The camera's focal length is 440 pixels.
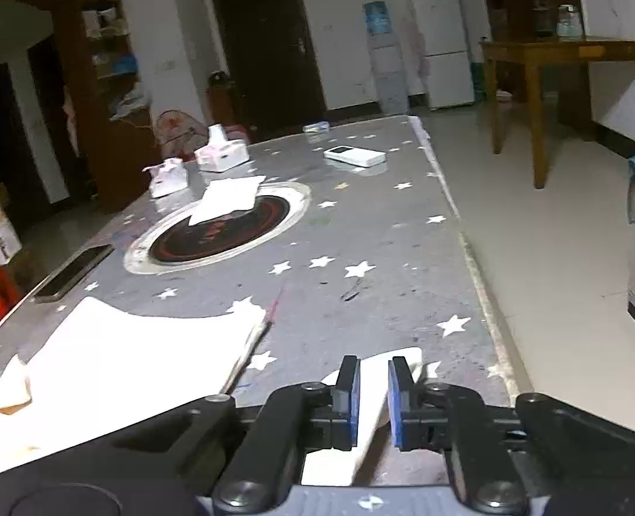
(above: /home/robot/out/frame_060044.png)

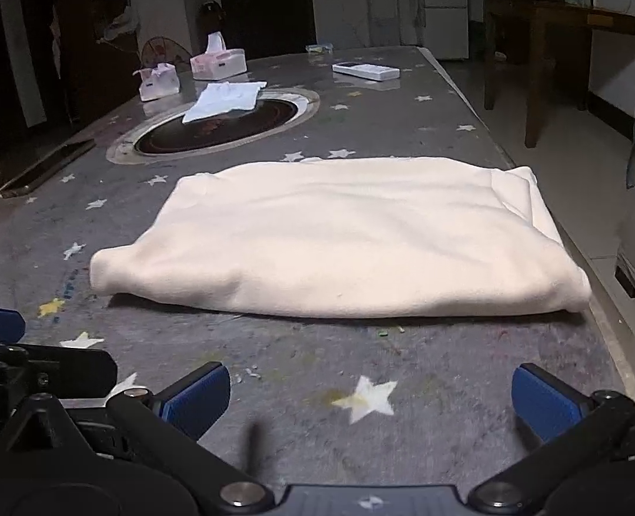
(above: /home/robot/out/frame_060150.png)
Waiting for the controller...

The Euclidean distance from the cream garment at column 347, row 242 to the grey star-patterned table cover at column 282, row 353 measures 0.07 m.
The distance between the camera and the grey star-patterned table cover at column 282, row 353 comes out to 0.21 m.
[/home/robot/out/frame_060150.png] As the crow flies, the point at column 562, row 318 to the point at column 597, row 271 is 1.27 m.
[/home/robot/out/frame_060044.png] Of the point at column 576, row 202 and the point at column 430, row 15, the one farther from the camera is the point at column 430, row 15.
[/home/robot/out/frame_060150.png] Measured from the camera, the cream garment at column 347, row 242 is 0.23 m away.
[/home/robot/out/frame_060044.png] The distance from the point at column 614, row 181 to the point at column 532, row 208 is 0.62 m.
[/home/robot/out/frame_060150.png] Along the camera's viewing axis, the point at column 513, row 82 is 3.25 m out.
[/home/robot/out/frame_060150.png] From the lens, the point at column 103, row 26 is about 3.29 m away.
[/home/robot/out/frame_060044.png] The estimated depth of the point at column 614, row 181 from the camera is 2.00 m.
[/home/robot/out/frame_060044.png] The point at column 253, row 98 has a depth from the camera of 4.87 m.
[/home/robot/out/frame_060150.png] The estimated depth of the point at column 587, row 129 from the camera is 2.27 m.
